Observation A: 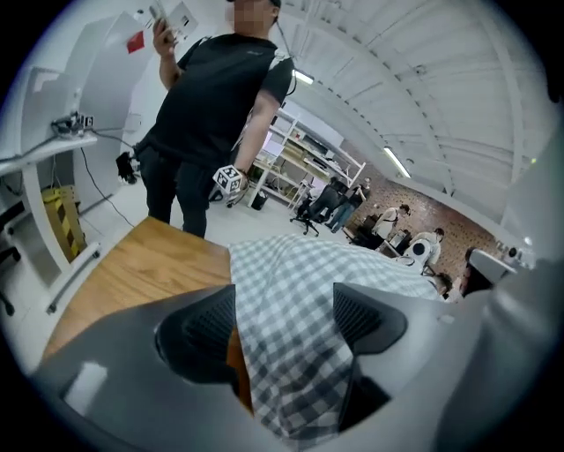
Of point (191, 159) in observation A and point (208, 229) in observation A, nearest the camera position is point (191, 159) in observation A.
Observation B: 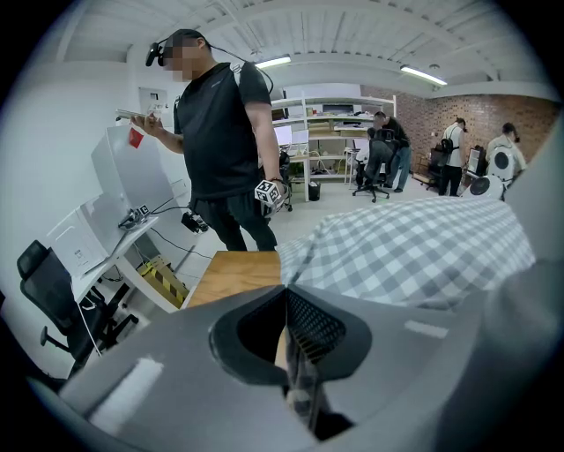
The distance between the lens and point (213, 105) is 426 millimetres.
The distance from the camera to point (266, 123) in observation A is 472 millimetres.
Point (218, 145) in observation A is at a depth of 455 millimetres.
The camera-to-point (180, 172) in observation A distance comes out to 459 millimetres.
